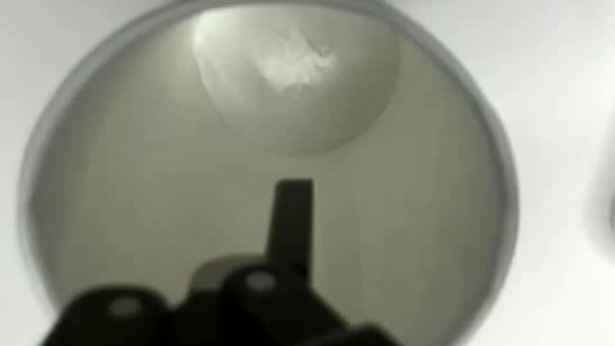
point <124, 151> camera distance:
196 mm
point <368, 318> camera depth:
180 mm
point <430, 223> camera depth:
192 mm
real distance point <203, 36> to point <430, 223>:
93 mm
depth at point <21, 149>:
265 mm
depth to point <28, 32>:
246 mm
camera range to point <256, 24>:
239 mm
